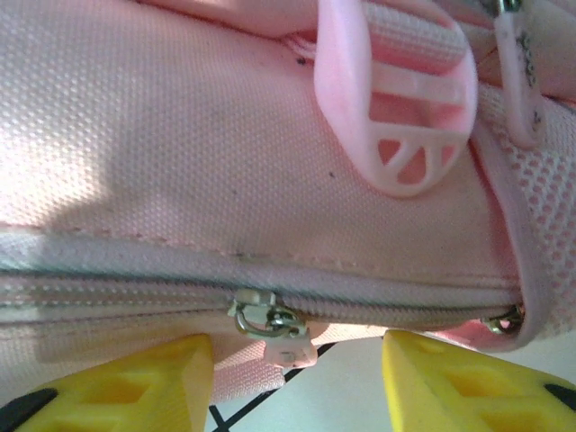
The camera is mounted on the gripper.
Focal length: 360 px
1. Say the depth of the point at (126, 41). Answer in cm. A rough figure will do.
6
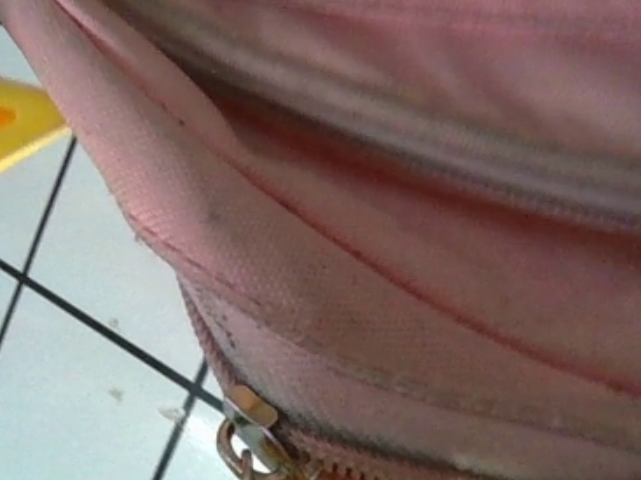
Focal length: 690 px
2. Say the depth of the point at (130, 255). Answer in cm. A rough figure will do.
27
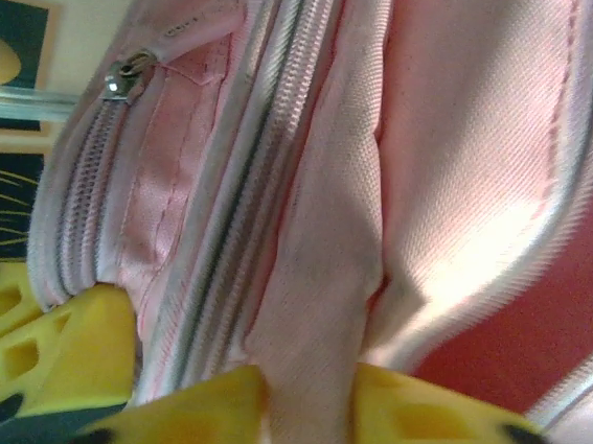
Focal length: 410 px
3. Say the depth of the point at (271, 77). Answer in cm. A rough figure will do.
9
